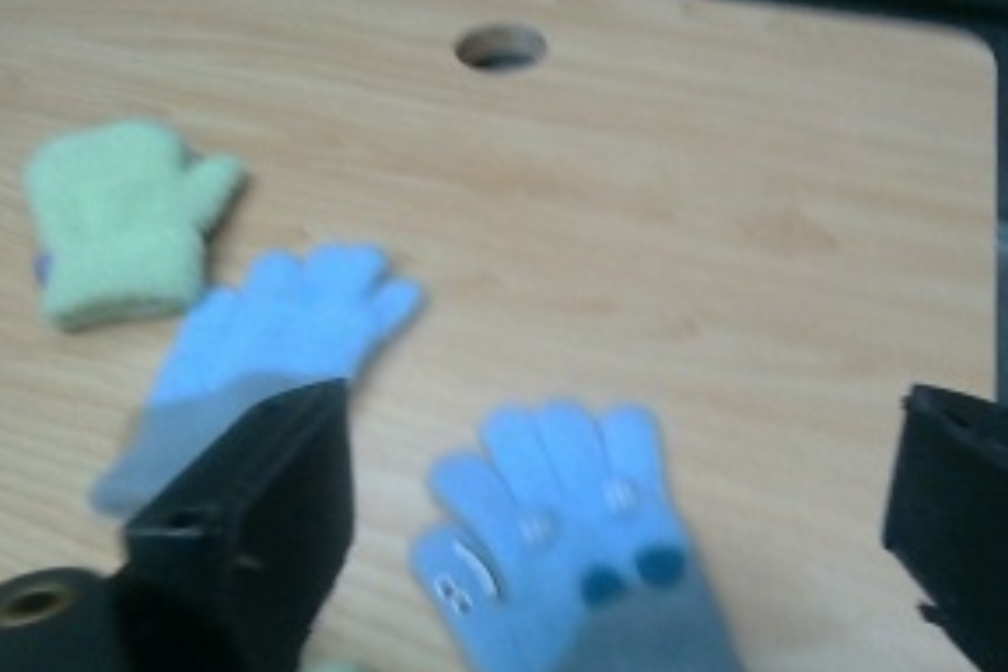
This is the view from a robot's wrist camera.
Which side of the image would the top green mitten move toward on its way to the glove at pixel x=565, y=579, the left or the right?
right
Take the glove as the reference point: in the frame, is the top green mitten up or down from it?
up
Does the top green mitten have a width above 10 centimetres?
No.
